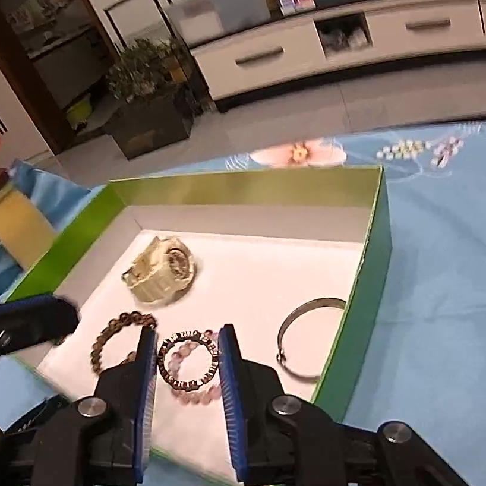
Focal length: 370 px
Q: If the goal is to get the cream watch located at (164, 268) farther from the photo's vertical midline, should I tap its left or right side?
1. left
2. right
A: 2
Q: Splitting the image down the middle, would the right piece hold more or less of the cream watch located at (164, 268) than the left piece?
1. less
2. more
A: 1
